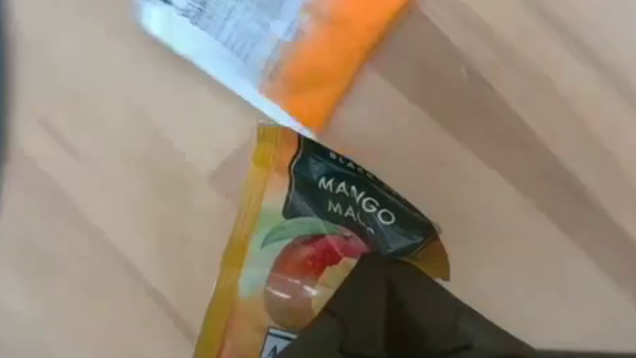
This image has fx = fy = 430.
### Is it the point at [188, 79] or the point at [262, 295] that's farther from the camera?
point at [188, 79]

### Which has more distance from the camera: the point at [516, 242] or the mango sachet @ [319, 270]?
point at [516, 242]

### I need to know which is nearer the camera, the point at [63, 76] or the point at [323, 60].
point at [323, 60]

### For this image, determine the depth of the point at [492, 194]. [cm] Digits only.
13.8

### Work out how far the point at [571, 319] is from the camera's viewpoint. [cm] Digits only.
13.6

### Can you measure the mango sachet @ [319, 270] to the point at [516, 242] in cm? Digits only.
7.2

